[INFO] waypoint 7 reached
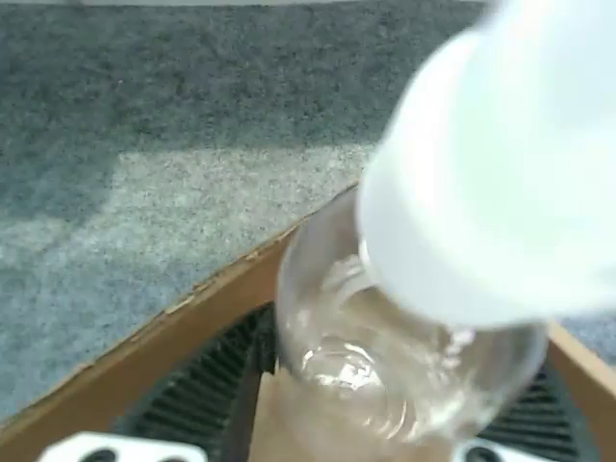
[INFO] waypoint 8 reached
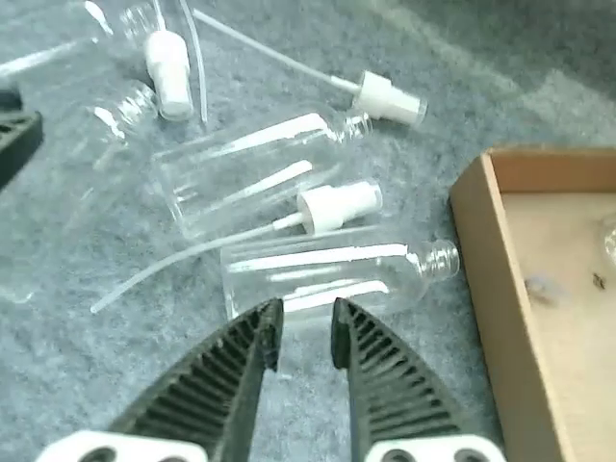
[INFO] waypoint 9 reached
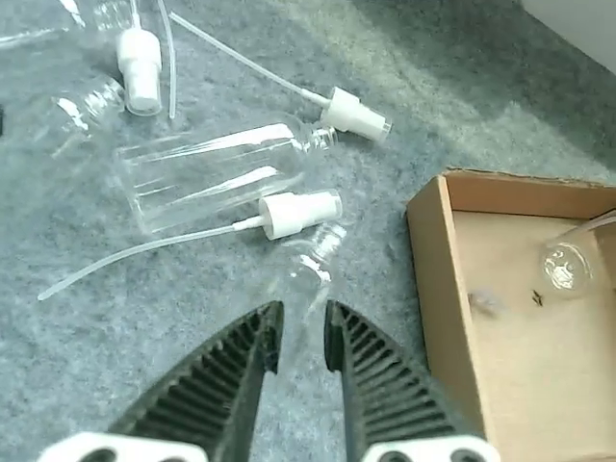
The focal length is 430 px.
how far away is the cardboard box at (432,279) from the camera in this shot Somewhere near 22.8 cm.
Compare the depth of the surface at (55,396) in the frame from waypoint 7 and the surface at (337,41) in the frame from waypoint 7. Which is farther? My answer is the surface at (337,41) in the frame from waypoint 7.
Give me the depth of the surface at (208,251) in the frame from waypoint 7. 16.0 cm, roughly.
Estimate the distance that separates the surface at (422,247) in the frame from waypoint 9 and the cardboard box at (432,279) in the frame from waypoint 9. It's about 2.0 cm.
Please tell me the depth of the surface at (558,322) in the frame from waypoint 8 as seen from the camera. 23.5 cm, roughly.
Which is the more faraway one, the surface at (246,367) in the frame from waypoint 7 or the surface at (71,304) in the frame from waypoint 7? The more distant is the surface at (71,304) in the frame from waypoint 7.
